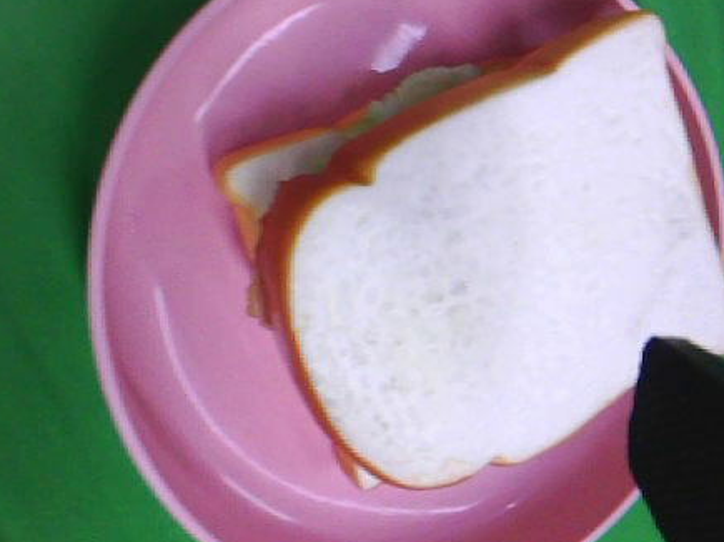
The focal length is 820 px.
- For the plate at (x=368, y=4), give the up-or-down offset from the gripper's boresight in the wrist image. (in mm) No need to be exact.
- up by 34 millimeters
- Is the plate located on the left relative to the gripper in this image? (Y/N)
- N
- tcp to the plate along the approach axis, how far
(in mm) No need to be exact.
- 159 millimeters
